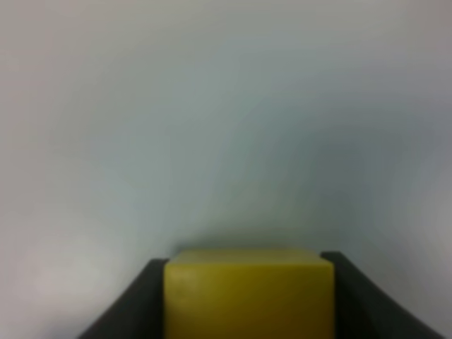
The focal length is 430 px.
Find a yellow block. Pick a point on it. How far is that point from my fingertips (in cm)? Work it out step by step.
Where the fingertips would meet: pixel (236, 277), depth ≈ 12.0 cm
Yellow block: pixel (229, 293), depth ≈ 10.5 cm
Ahead = object depth − fingertip depth = 10.5 − 12.0 = -1.5 cm
Right of the fingertips ≈ -0.2 cm
Down from the fingertips ≈ 0.0 cm
Straight-line distance = √(ahead² + right² + down²) = √((-1.5)² + (-0.2)² + 0.0²) = 1.5 cm
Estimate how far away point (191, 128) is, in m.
0.140
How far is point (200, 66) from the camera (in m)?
0.143
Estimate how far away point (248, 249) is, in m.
0.136
